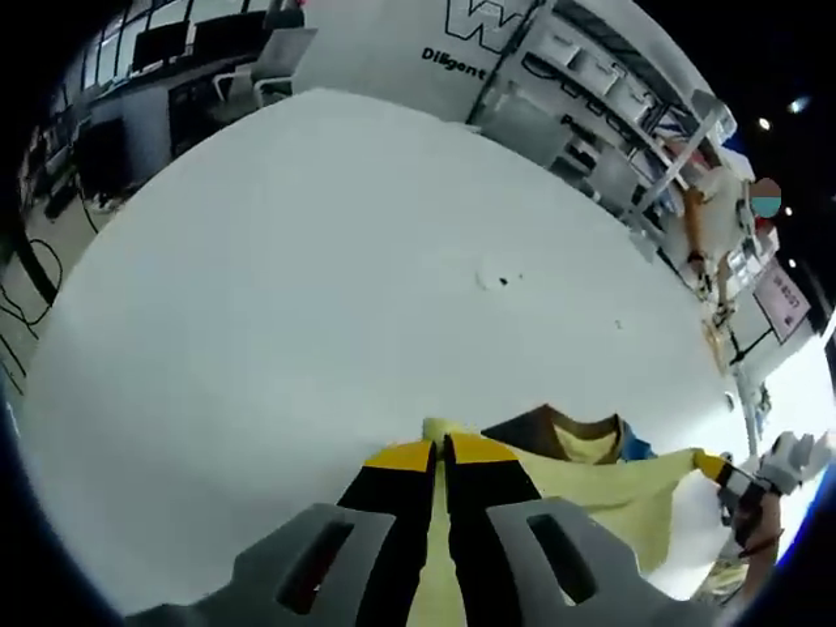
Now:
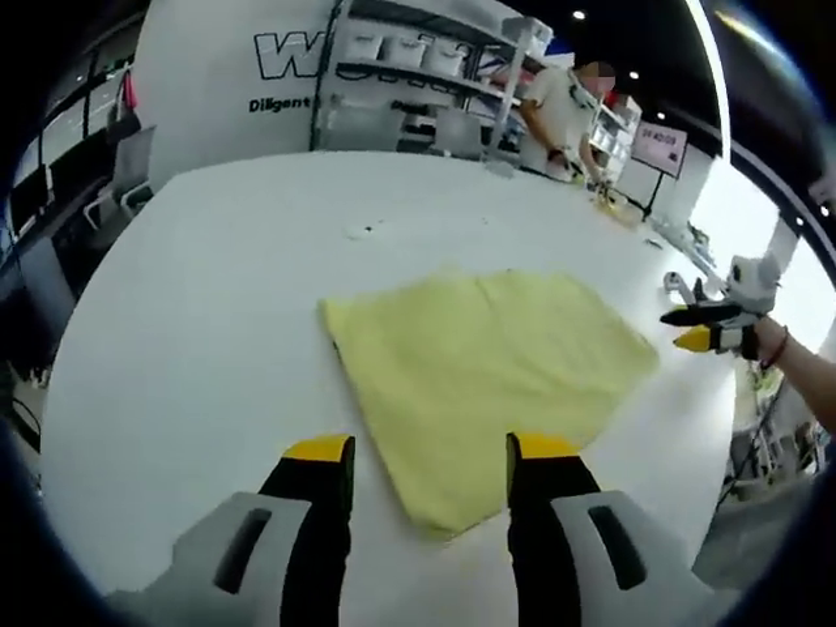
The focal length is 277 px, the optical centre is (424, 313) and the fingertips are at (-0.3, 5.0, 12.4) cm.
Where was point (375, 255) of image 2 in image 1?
[493, 318]
